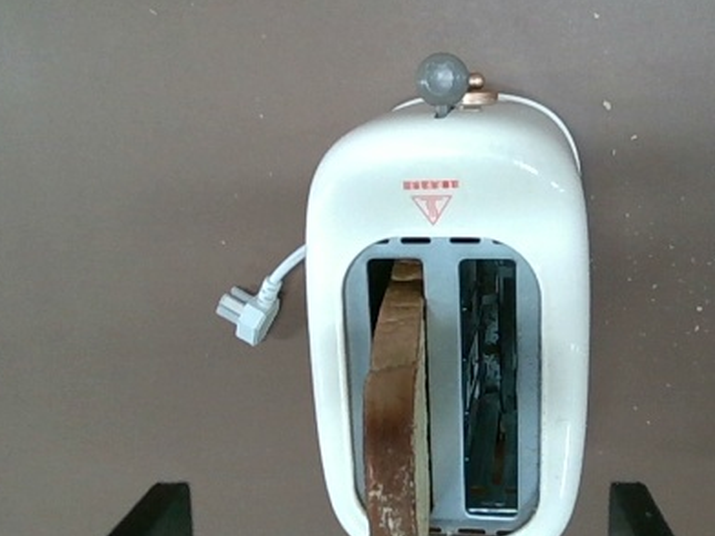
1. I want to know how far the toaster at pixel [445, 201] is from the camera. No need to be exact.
30cm from the camera.
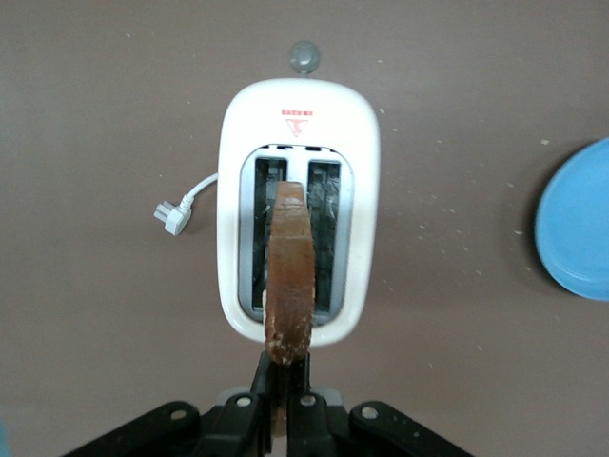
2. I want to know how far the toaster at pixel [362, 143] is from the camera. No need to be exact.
28cm from the camera.
